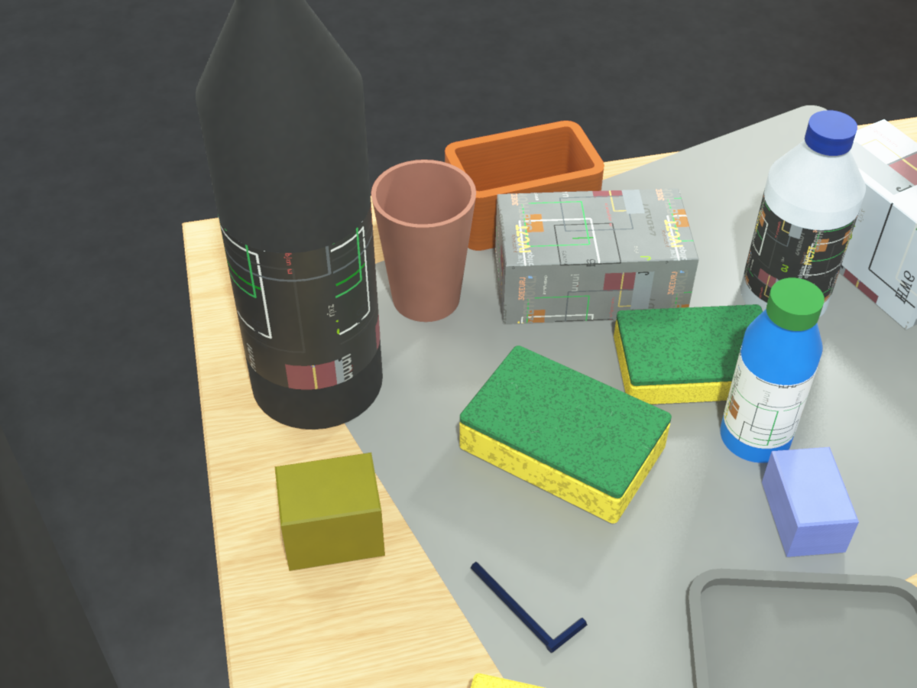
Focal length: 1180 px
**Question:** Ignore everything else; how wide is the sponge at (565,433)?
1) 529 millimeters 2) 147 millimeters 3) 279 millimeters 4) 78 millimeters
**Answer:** 4) 78 millimeters

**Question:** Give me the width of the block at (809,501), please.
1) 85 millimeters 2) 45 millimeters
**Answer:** 2) 45 millimeters

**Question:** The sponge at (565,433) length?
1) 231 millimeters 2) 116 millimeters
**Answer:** 2) 116 millimeters

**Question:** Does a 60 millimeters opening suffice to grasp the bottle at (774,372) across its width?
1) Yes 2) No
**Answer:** 1) Yes

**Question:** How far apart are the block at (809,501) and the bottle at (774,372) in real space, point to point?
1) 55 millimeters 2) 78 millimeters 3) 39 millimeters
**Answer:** 2) 78 millimeters

